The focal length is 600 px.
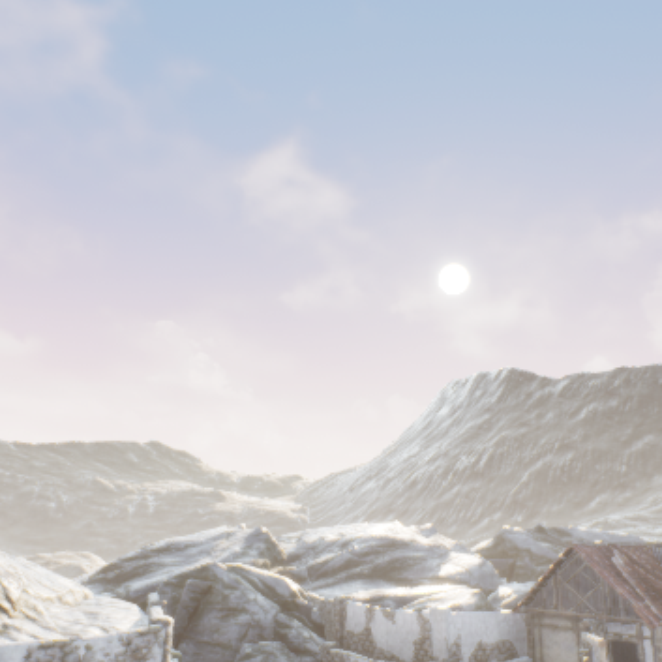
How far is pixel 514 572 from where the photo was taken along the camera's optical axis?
4345cm

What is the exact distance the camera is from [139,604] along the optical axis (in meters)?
31.7

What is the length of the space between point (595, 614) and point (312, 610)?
13776 millimetres

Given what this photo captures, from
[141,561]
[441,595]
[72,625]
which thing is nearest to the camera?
[72,625]

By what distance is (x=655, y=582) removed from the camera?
25593 millimetres

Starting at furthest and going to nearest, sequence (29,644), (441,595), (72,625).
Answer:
1. (441,595)
2. (72,625)
3. (29,644)

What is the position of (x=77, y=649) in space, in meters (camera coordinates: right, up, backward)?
(-7.51, -9.68, -17.56)

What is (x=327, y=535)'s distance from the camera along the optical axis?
43423mm

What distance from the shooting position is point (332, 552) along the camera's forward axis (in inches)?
1589

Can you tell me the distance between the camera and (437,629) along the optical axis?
24.2 metres

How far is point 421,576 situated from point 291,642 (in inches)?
498

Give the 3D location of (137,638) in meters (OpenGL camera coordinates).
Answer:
(-6.23, -10.18, -19.08)

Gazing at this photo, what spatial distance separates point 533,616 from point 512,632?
3.97 feet

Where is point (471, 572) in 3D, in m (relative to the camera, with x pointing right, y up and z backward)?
(9.29, -16.14, -37.87)

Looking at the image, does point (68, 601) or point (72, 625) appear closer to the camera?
point (72, 625)

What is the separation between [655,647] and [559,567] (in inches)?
181

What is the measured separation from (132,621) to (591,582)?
19862 millimetres

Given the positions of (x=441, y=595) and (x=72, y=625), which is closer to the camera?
(x=72, y=625)

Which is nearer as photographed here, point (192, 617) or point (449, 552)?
point (192, 617)

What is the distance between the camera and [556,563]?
25.1 meters

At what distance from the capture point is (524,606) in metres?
26.0

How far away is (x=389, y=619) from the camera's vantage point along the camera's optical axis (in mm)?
26188

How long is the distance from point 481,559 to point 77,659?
96.8ft
